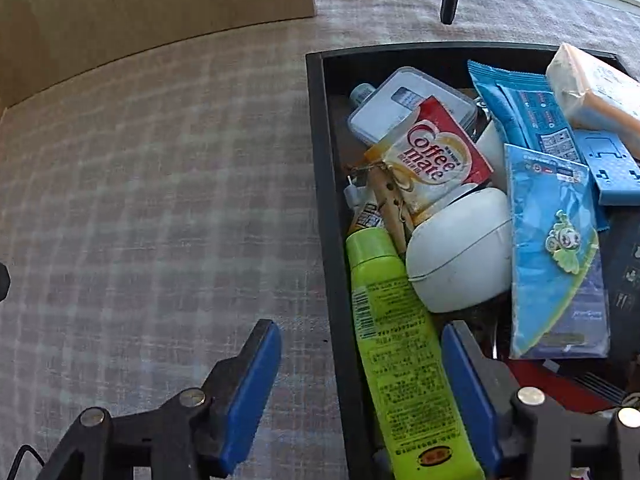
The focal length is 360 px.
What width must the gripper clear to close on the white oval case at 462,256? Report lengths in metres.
around 0.052 metres
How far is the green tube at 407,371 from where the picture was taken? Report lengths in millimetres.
around 167 millimetres
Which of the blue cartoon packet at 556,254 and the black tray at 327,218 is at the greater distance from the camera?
the black tray
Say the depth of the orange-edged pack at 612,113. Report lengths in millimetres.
around 187 millimetres
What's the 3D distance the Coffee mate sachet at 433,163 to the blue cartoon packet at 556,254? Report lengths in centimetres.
around 8.8 centimetres
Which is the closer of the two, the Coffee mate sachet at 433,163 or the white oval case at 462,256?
the white oval case
